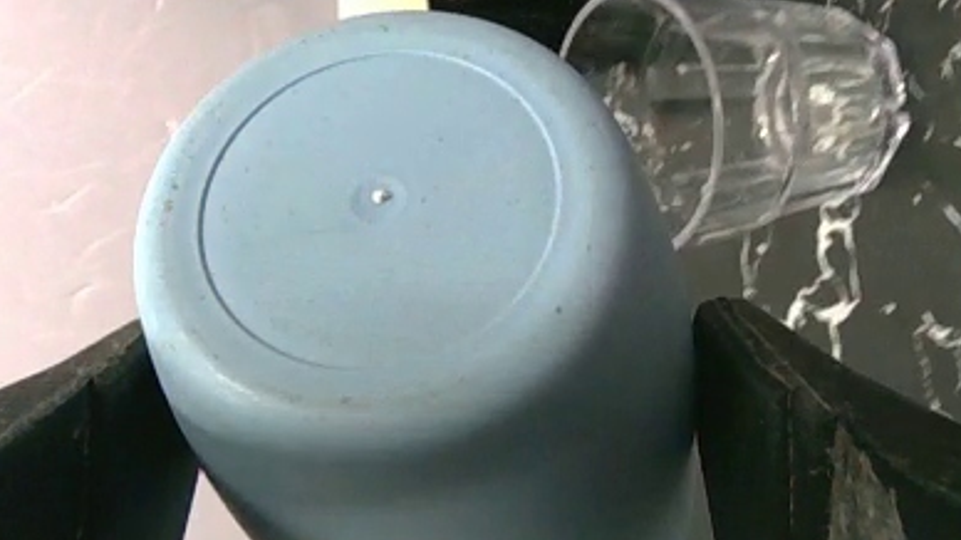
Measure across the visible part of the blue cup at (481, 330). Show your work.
Physical size: about 5.8 cm
Opposite edges: (205, 469), (666, 238)
Apparent size = sqrt((666 - 205)^2 + (469 - 238)^2) = 516 px
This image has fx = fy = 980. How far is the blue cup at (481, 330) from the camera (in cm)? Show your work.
Depth = focal length * physical size / apparent size = 980 * 5.8 / 516 = 11.0 cm
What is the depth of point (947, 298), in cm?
30.8
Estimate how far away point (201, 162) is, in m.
0.115
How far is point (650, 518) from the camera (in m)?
0.130
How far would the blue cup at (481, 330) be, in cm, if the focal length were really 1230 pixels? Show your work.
Depth = focal length * physical size / apparent size = 1230 * 5.8 / 516 = 13.8 cm
